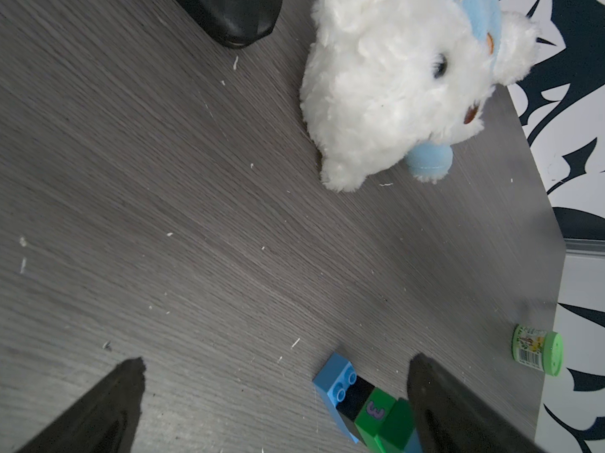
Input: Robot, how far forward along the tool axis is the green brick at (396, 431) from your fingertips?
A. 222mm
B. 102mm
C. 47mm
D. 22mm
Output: C
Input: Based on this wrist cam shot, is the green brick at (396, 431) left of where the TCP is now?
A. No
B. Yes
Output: A
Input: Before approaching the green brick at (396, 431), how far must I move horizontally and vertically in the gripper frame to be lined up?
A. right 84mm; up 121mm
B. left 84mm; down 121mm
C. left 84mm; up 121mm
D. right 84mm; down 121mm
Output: D
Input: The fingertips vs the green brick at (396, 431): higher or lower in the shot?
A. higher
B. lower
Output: A
